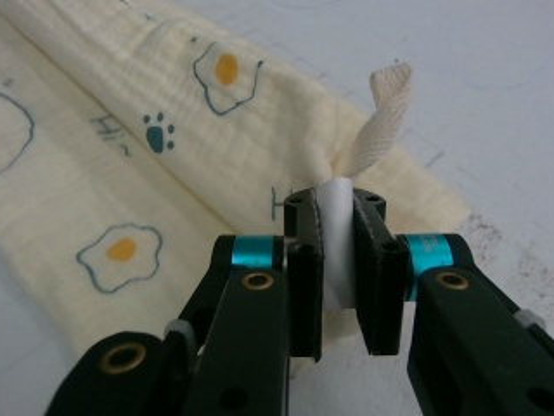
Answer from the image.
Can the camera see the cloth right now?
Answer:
yes
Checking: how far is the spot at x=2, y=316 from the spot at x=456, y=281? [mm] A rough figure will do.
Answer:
135
